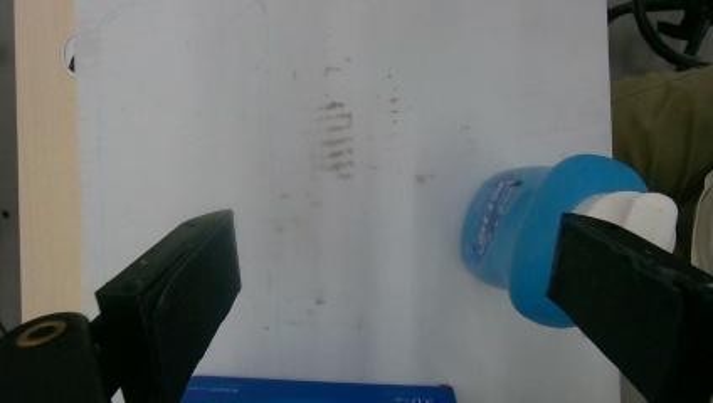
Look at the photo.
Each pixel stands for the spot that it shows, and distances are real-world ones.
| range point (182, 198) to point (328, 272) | 16 centimeters |
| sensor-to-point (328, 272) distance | 34 centimeters |
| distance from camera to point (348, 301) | 33 centimeters |
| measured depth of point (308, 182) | 34 centimeters |
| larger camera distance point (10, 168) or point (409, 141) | point (10, 168) |
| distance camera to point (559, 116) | 32 centimeters |
